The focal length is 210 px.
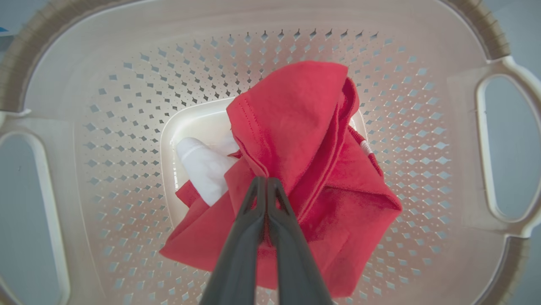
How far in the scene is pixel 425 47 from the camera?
129 mm

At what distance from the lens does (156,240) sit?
20.7 cm

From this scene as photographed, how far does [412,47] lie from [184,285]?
0.259 m

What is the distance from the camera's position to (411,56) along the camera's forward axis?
140 mm

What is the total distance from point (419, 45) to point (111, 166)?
0.257m

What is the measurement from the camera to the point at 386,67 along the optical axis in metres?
0.158

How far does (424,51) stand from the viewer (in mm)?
132

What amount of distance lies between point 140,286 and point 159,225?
5.9 cm

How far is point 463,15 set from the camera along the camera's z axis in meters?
0.107

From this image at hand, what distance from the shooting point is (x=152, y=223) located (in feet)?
0.694

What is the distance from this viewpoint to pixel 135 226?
0.647ft

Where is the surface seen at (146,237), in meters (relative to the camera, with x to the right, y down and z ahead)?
(-0.122, 0.088, 0.202)

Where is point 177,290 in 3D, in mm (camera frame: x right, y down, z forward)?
(-80, 123, 176)

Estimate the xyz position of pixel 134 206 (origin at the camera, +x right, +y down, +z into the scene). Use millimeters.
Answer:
(-133, 57, 200)

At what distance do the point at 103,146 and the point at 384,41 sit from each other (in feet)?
0.773

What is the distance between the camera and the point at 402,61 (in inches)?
5.77
